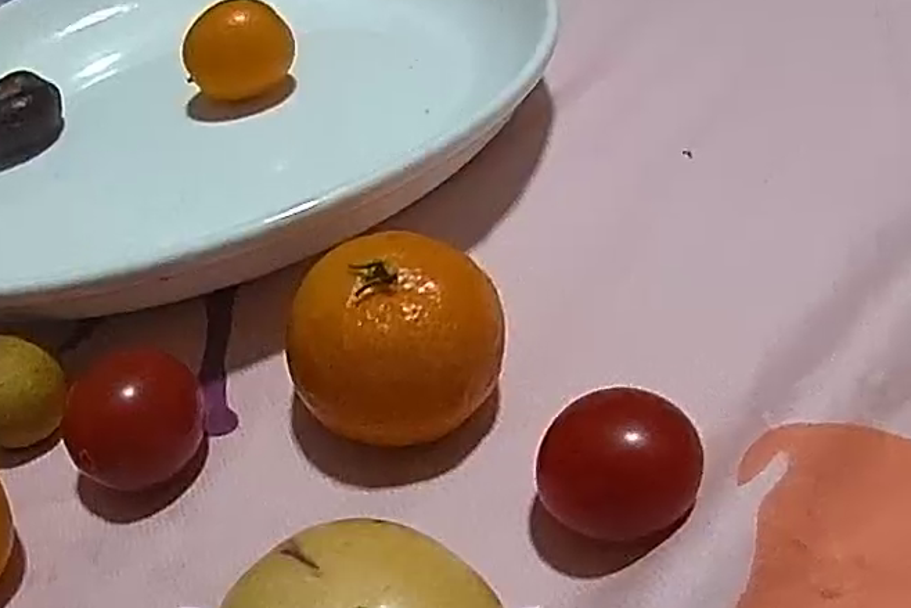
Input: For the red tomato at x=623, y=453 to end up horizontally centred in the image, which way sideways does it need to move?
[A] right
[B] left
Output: [B] left
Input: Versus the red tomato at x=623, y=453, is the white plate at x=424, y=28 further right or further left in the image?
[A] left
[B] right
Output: [A] left
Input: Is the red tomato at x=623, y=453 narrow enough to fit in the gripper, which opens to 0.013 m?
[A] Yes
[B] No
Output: [B] No
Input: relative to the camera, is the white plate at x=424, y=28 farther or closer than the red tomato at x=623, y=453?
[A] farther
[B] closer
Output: [A] farther
